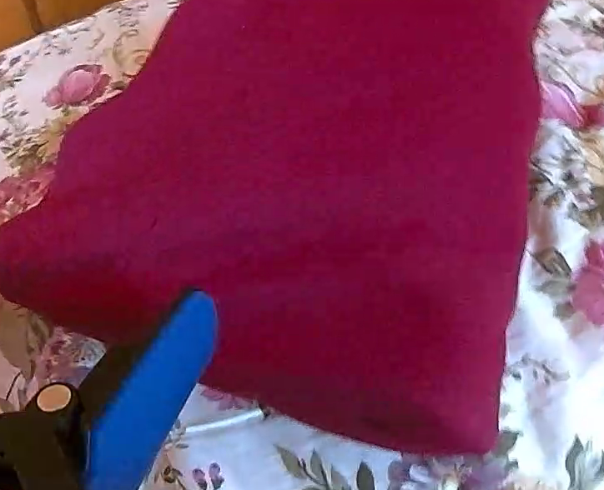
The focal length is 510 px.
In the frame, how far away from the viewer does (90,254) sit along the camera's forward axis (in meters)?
0.163

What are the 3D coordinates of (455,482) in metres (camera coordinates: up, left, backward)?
(-0.082, -0.046, -0.156)

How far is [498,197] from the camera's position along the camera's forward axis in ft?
0.556

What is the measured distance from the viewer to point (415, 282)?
150mm

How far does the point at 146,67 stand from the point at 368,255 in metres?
0.149

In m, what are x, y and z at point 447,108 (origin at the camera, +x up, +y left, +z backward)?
(0.052, -0.055, -0.185)

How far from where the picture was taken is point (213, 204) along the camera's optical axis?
0.166 metres

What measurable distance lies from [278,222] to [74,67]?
0.332 metres

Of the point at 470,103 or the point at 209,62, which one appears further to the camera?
the point at 209,62

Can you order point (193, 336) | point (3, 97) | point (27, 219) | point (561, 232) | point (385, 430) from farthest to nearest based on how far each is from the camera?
1. point (3, 97)
2. point (561, 232)
3. point (27, 219)
4. point (385, 430)
5. point (193, 336)

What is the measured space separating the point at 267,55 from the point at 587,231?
162 mm

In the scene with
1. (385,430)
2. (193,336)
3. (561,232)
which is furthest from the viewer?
(561,232)

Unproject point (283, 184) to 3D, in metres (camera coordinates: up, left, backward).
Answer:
(0.019, 0.006, -0.168)

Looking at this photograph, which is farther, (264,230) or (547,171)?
(547,171)

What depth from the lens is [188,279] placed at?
6.20 inches

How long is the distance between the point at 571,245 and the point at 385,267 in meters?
0.098

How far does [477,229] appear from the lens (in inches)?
6.40

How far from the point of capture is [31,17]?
21.24 inches

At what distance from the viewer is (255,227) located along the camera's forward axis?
16.2cm

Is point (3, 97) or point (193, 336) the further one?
point (3, 97)

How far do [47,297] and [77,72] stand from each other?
0.950 ft

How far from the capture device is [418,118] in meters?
0.183

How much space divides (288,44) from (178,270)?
120 mm
